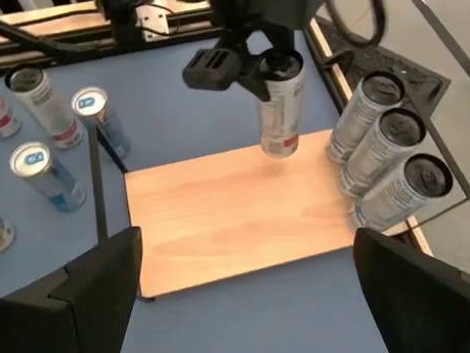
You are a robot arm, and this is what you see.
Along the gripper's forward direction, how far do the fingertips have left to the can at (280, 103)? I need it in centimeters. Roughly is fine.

31 cm

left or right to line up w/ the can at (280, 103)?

right

